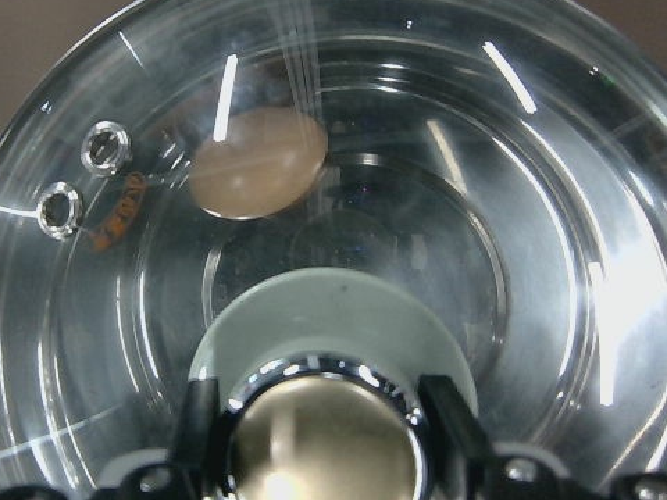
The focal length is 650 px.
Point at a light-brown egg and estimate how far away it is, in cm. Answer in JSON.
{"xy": [249, 174], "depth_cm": 26.1}
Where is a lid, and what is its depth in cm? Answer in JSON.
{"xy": [249, 142], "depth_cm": 25.1}
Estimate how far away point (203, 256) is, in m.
0.276
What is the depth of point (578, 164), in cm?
21.6
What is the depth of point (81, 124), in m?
0.204
